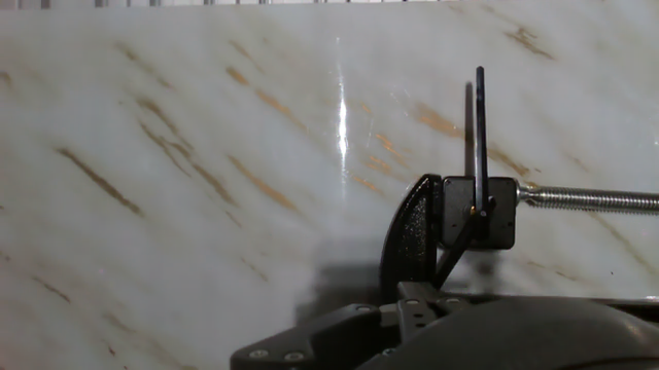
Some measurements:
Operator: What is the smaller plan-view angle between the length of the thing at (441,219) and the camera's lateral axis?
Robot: roughly 62 deg
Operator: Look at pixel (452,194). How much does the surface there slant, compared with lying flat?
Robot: roughly 6 deg
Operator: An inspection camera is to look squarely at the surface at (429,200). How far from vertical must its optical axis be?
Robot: roughly 32 deg
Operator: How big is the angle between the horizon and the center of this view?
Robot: roughly 89 deg
